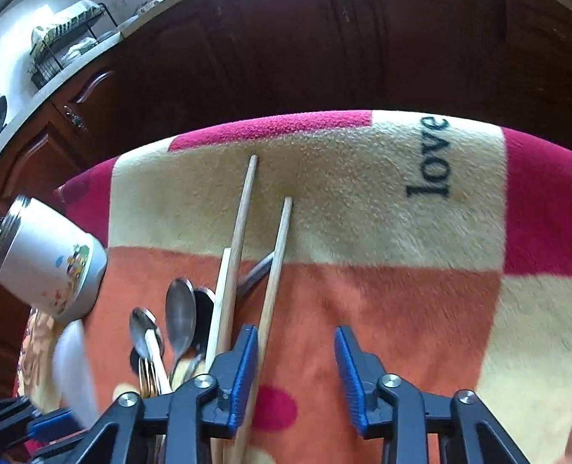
**What's the range from the camera to pixel (458, 103)? No need to be exact. Don't use digits.**
Twenty-four inches.

**How far away from the viewer does pixel (288, 272) sit? No need to be exact. Don't use digits.**
Six inches.

**Distance of pixel (353, 284) from camera < 10 inches? Reply YES or NO.**
YES.

